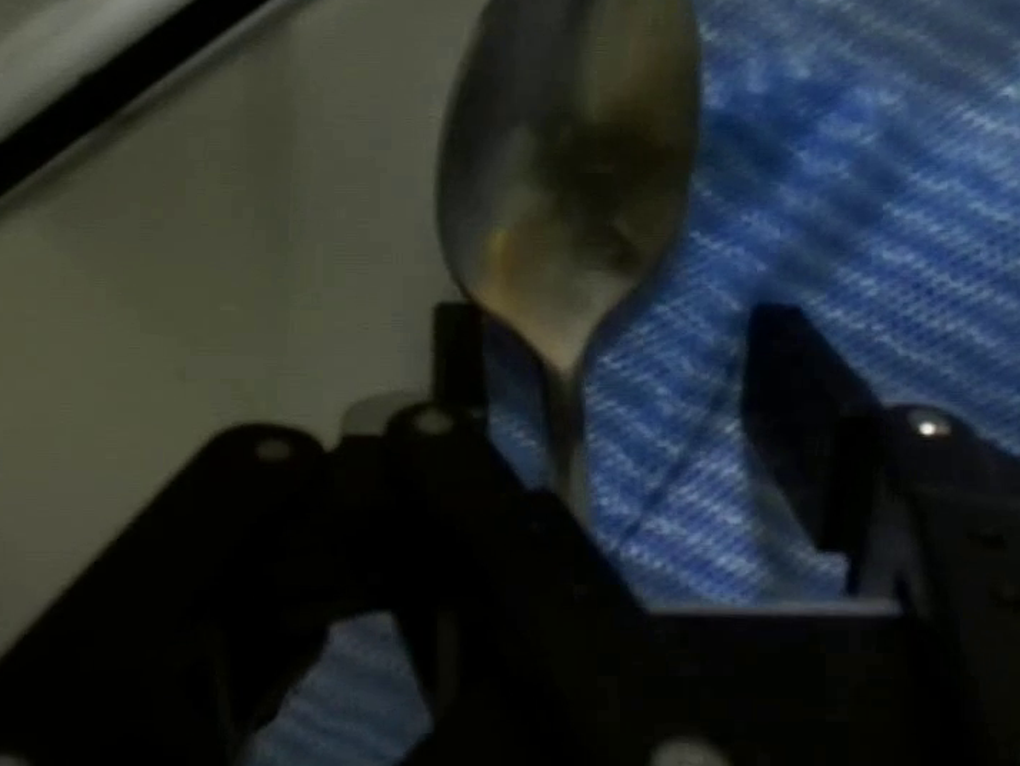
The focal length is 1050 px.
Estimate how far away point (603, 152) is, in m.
0.149
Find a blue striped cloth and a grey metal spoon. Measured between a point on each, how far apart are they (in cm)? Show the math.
Blue striped cloth: at (1000, 209), depth ≈ 15.9 cm
Grey metal spoon: at (570, 180), depth ≈ 15.0 cm
Offset in the image plane ≈ 6.6 cm
Depth offset = 15.9 - 15.0 = 0.9 cm
Straight-line distance = √(offset in the image plane² + depth offset²) = √(6.6² + 0.9²) = 6.7 cm
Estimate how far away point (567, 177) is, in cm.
15.0
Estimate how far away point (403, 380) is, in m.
0.175
